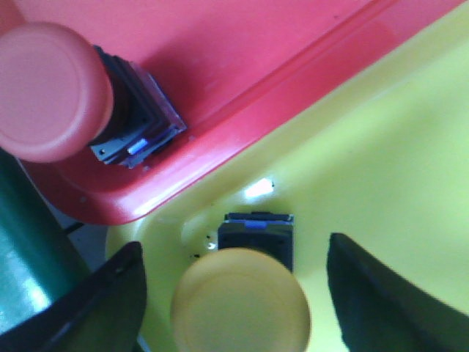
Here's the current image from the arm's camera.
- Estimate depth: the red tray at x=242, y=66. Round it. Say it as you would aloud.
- seven inches
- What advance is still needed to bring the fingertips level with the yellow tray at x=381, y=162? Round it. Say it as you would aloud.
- two inches
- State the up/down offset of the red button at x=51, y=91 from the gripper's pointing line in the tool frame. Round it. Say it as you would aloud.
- two inches up
